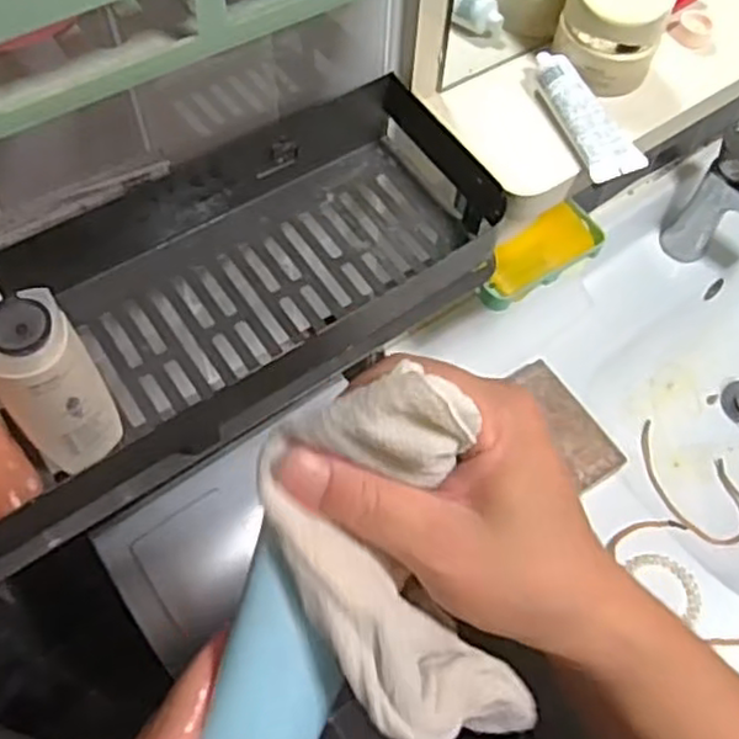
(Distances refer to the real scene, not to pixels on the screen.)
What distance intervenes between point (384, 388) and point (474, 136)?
288 mm

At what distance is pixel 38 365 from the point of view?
1.022 feet

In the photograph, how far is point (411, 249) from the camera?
470 millimetres

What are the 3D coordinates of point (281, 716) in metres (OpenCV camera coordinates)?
(-0.028, 0.112, 0.280)

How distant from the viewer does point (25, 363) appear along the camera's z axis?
30.8cm

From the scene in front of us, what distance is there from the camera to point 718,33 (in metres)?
0.52

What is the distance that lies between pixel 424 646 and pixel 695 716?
0.349 feet

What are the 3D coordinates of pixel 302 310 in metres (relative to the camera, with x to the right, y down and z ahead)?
(-0.037, -0.034, 0.450)

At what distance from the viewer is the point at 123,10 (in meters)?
0.24

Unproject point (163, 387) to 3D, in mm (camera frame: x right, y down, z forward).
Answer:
(-106, 7, 426)

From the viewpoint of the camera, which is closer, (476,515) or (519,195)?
(476,515)

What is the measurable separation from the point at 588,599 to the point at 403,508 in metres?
0.07

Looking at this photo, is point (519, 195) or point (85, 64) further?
point (519, 195)

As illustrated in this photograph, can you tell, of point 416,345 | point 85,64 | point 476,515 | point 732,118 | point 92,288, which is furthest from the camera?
point 732,118

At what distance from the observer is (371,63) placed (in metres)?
0.45

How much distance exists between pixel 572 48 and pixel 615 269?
442mm

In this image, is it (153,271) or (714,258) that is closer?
(153,271)

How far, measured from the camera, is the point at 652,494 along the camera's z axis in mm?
899

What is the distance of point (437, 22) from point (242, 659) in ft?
1.12

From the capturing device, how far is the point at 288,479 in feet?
0.88

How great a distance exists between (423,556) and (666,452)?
74.9 centimetres

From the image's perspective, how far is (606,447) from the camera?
30.02 inches

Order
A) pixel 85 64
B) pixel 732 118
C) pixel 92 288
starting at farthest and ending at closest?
1. pixel 732 118
2. pixel 92 288
3. pixel 85 64
